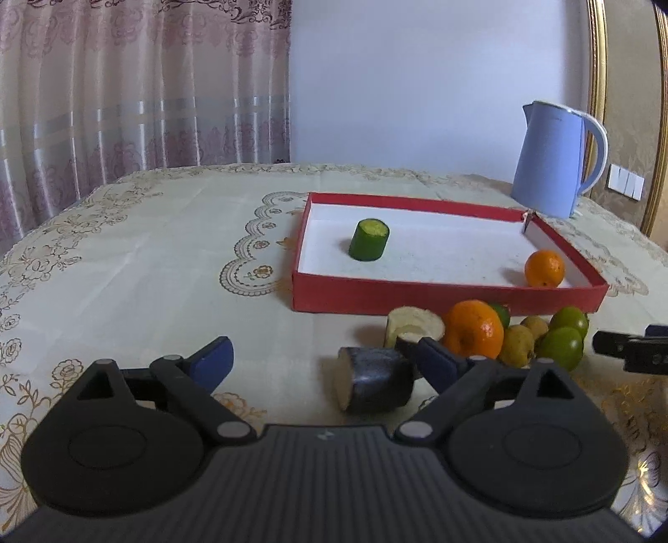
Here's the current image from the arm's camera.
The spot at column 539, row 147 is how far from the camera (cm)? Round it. Its depth is about 48 centimetres.
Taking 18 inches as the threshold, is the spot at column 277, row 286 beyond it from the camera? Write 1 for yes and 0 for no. 0
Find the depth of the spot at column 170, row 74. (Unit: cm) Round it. 75 centimetres, roughly.
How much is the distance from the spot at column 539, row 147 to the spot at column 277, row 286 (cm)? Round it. The distance is about 57 centimetres.
